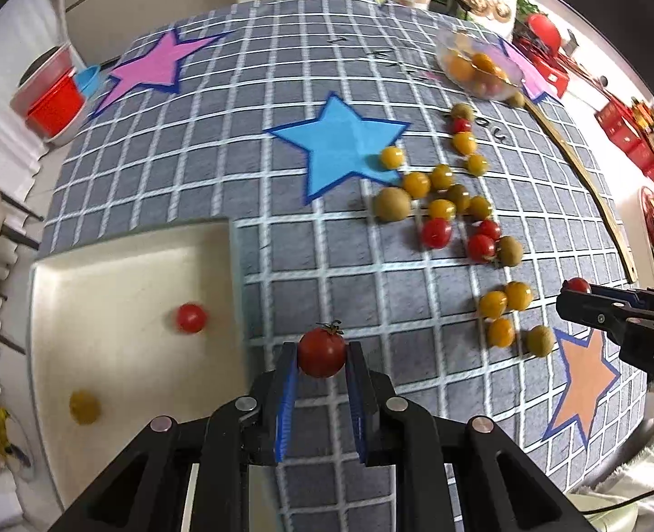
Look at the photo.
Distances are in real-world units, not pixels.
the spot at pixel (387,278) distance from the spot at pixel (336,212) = 61 mm
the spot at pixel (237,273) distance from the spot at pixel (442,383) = 155 mm
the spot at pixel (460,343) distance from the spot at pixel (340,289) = 97 mm
